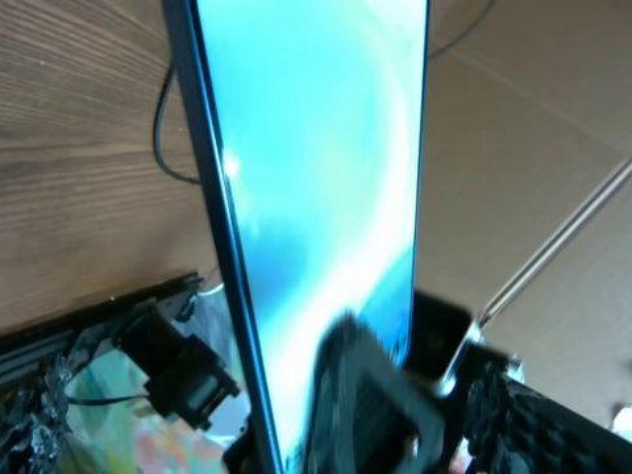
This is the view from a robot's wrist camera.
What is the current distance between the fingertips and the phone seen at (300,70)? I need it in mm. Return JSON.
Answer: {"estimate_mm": 68}
